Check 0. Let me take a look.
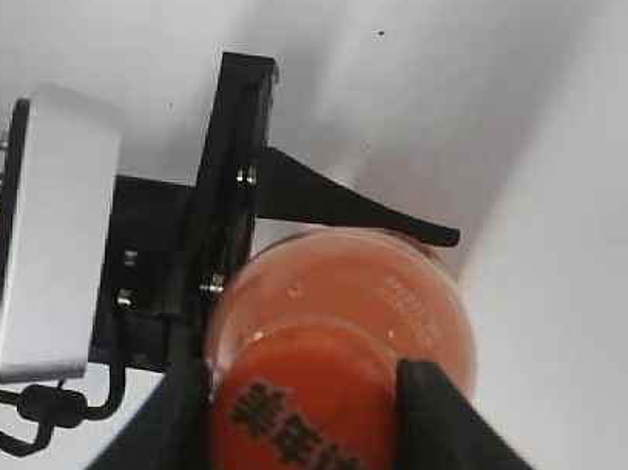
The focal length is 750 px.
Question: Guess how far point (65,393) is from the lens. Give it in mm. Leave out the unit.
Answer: 295

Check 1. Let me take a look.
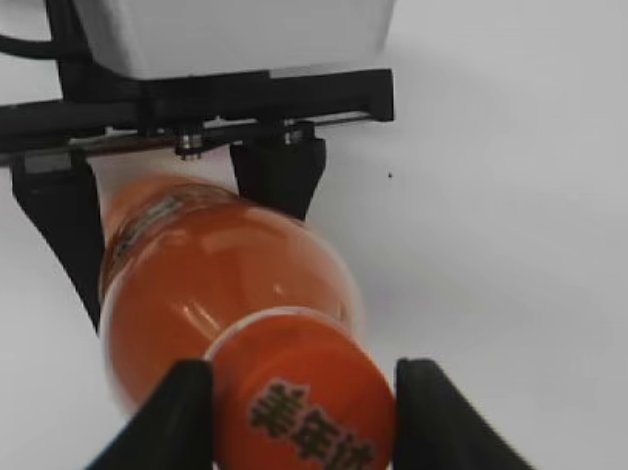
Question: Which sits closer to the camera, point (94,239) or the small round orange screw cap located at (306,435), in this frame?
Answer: small round orange screw cap located at (306,435)

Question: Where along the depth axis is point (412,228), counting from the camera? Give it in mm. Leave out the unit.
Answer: 375

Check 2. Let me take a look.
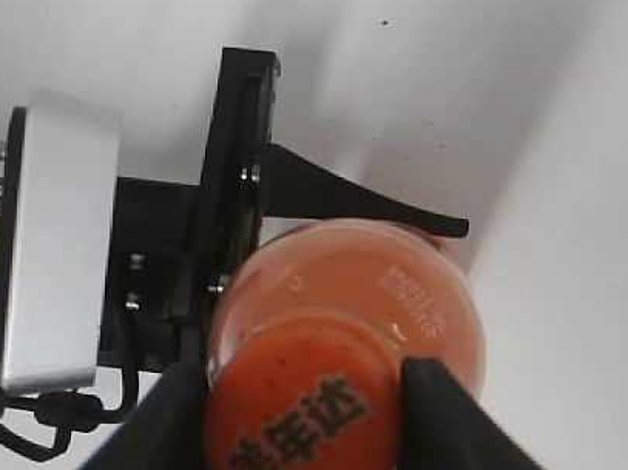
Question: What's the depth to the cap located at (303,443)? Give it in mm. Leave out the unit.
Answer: 109

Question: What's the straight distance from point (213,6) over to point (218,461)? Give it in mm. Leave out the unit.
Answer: 281

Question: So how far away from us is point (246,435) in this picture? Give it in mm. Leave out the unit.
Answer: 109

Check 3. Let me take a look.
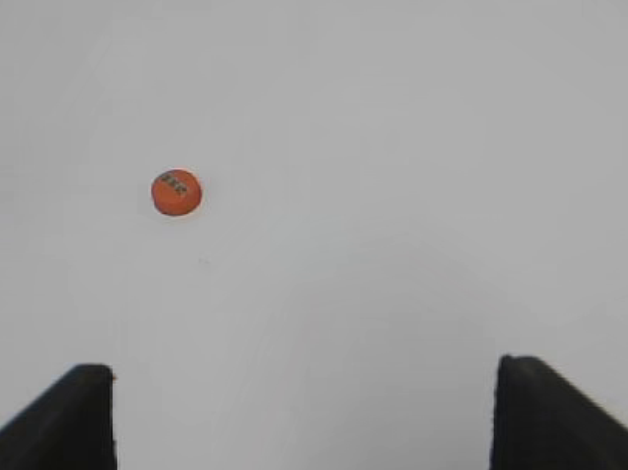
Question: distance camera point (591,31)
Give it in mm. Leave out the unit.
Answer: 556

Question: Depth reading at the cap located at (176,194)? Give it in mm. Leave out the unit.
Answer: 463

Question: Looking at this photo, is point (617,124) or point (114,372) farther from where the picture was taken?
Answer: point (617,124)

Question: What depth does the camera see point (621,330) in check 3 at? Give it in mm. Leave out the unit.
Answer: 400

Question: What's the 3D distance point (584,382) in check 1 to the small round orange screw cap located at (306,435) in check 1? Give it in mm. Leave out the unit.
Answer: 334

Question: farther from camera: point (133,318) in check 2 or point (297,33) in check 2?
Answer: point (297,33) in check 2

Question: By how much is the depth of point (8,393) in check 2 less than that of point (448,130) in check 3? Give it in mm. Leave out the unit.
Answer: 317

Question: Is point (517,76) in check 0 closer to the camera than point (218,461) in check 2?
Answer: no

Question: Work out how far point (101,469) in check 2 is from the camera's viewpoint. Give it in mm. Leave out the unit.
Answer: 85

